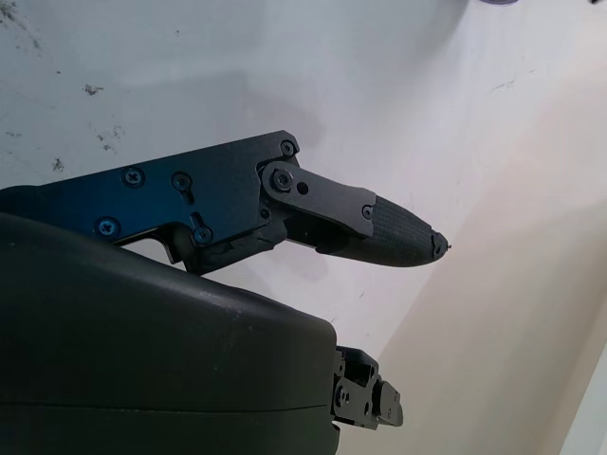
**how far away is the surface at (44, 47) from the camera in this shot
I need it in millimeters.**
roughly 114 mm

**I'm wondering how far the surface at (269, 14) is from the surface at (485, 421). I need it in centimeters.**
roughly 64.9 cm

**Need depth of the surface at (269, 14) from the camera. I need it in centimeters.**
roughly 17.2 cm

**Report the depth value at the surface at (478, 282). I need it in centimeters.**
roughly 57.7 cm

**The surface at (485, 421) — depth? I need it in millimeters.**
roughly 585 mm

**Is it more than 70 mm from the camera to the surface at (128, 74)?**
yes

